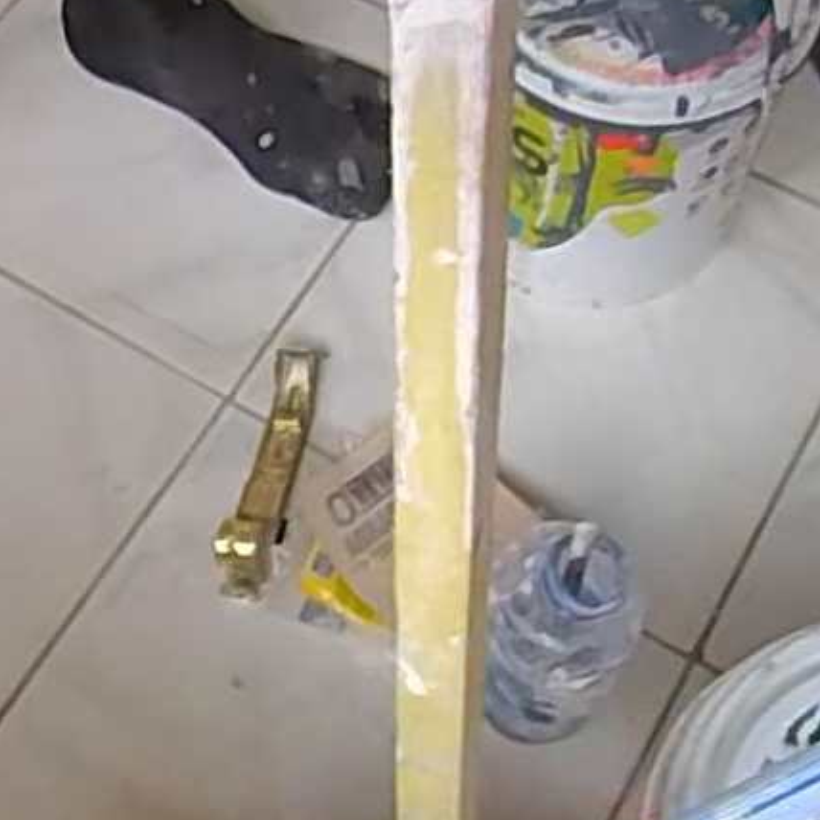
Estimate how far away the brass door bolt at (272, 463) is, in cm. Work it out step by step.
Edge pixels: (315, 346), (231, 597)
True span ≈ 15.1 cm
Apparent span = sqrt((315 - 231)^2 + (597 - 346)^2) = 265 px
Focal length ≈ 1270 px
Depth = focal length * true span / apparent span = 1270 * 15.1 / 265 = 72.4 cm
